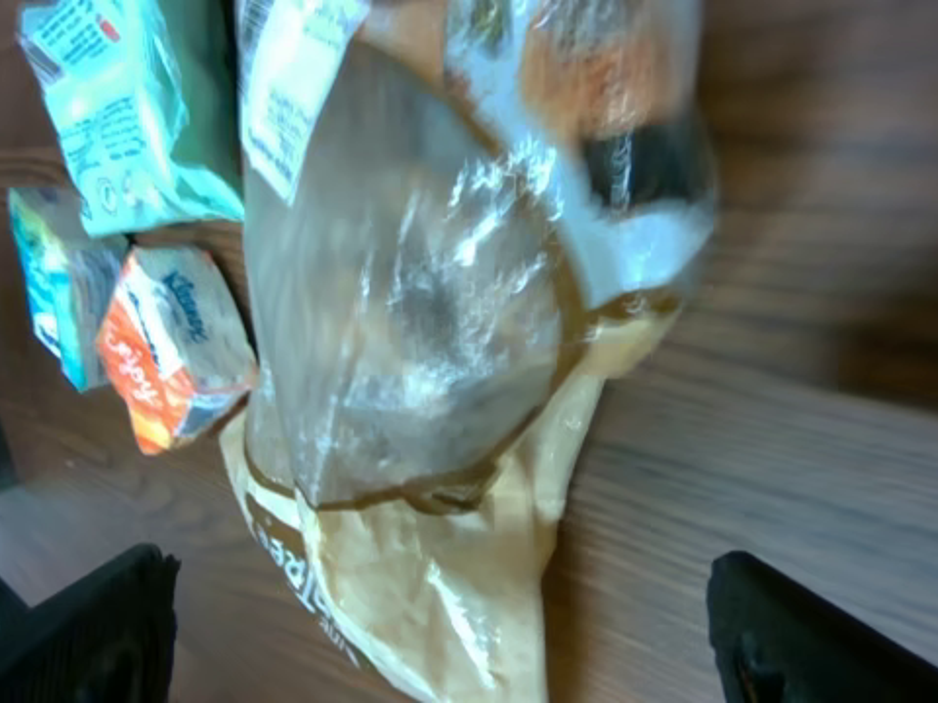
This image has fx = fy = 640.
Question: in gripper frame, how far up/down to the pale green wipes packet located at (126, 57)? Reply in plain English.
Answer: The gripper's vertical error to the pale green wipes packet located at (126, 57), expressed in its own frame, is 2.8 inches up.

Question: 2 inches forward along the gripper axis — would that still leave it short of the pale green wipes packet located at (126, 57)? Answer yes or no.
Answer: Yes.

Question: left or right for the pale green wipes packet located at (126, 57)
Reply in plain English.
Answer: The pale green wipes packet located at (126, 57) is positioned to the gripper's left.

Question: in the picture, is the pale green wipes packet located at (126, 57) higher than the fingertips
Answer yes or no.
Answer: Yes.

